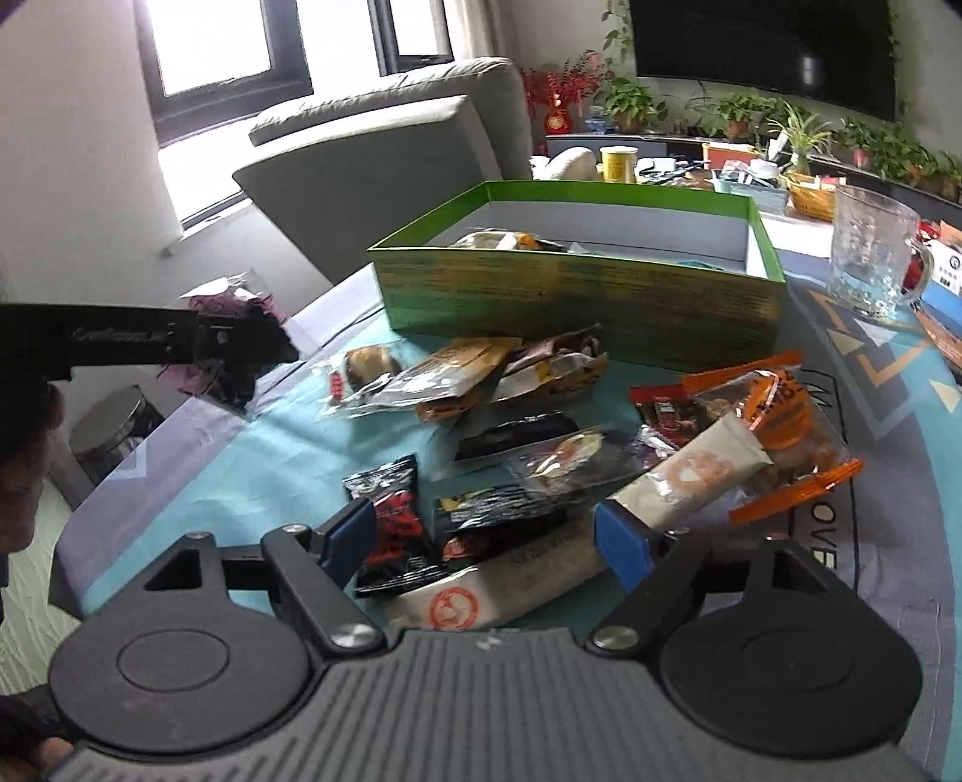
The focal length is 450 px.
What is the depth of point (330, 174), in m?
0.710
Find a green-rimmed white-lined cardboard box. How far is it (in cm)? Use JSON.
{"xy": [679, 275], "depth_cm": 22.2}
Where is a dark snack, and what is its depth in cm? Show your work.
Pixel: (529, 430)
Endpoints: (457, 450), (571, 419)
Apparent size = sqrt((571 - 457)**2 + (450 - 419)**2) = 118 px
Real size ~ 5.9 cm
Depth = focal length * real size / apparent size = 450 * 5.9 / 118 = 22.5 cm
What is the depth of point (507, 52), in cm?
200.7
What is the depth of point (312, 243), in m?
0.942
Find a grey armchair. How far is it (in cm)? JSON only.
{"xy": [342, 172], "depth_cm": 70.1}
